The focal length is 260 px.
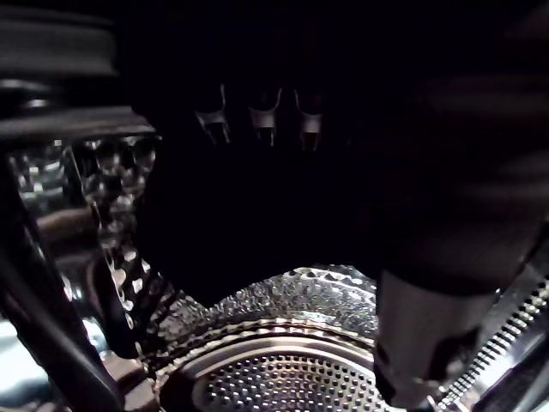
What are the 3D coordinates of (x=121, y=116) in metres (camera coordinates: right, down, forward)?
(-0.108, -0.066, 0.175)

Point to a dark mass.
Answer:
[239, 232]

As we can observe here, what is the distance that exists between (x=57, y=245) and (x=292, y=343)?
1.282 feet

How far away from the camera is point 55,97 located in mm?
155

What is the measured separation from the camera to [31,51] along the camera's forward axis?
130 millimetres

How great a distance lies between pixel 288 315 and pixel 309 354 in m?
0.10

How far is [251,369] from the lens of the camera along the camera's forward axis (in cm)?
42.6

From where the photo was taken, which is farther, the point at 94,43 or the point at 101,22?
the point at 94,43

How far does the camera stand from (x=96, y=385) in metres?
0.11

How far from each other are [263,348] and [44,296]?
0.39 m

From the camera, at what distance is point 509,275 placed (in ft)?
0.22

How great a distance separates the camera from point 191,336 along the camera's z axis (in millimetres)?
376

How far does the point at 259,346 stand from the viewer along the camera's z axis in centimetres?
43.0

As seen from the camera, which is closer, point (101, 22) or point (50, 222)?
point (101, 22)

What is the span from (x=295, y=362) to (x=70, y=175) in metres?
0.41

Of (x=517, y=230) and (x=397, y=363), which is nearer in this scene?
(x=517, y=230)

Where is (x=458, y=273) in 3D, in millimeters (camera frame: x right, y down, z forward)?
(46, 15, 67)

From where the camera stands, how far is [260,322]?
0.40 m
